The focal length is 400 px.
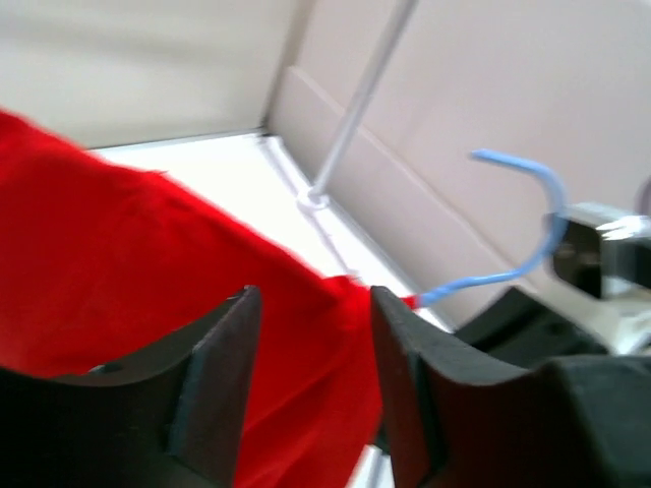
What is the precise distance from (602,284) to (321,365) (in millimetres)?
146

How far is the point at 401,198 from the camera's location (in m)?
0.774

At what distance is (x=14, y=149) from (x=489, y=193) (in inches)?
25.79

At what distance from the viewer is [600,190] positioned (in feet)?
1.858

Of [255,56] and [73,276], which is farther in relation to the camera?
[255,56]

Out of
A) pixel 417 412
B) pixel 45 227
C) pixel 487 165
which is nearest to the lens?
pixel 417 412

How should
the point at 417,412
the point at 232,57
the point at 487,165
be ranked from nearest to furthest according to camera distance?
the point at 417,412 → the point at 487,165 → the point at 232,57

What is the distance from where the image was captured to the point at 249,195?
2.391 ft

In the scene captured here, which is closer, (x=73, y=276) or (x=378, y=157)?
(x=73, y=276)

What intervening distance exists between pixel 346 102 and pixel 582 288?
0.664 metres

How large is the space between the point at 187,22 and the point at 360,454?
0.677 metres

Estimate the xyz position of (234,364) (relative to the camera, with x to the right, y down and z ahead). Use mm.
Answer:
(-26, 31, 109)

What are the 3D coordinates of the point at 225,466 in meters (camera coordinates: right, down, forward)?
(-0.026, 0.055, 0.101)

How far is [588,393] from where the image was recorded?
0.104 ft

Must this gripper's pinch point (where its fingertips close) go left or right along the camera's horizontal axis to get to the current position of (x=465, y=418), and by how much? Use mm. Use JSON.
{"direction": "right", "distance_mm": 24}

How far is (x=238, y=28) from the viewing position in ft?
2.287

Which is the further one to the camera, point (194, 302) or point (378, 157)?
point (378, 157)

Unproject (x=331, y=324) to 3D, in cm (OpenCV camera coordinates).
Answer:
(0.1, 3.1, 16.3)

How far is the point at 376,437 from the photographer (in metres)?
0.189

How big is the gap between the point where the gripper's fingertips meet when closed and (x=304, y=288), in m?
0.012

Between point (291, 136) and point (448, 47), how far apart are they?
15.27 inches

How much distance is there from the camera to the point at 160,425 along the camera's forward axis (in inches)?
2.46

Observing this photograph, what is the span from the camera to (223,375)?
9.9cm

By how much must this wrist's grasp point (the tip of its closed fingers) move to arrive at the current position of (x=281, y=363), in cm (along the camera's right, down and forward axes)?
(-1.4, 3.1, 1.6)

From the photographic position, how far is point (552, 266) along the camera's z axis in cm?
22.3

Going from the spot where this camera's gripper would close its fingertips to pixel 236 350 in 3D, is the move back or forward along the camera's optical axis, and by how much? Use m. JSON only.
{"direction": "back", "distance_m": 0.038}

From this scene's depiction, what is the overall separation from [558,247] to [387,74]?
1.945 feet
